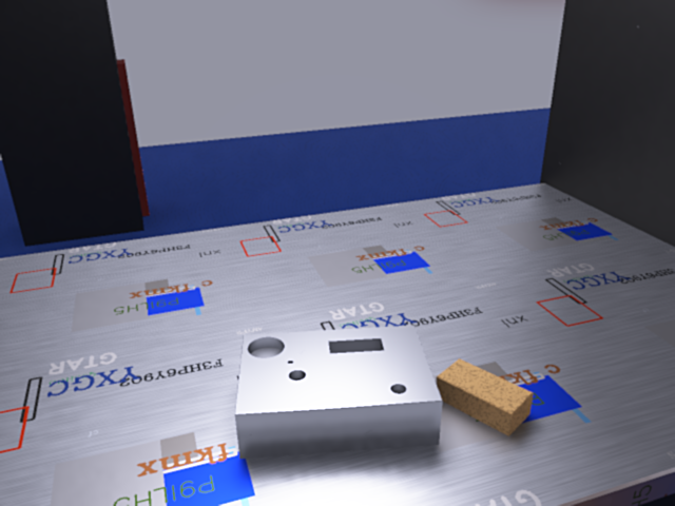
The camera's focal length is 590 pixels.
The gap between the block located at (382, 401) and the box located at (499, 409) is 0.010 meters.
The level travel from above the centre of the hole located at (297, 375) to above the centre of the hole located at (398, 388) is 0.087 meters.
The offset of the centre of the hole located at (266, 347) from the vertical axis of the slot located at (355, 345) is 0.083 meters.
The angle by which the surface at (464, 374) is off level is 0°.
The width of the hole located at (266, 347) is 0.034 meters.
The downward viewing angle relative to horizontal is 26°.
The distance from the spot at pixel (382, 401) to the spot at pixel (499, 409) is 0.104 meters.
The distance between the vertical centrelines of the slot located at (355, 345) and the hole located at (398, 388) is 0.071 meters.
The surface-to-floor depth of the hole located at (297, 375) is 0.010 meters.
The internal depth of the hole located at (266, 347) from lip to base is 0.012 meters.
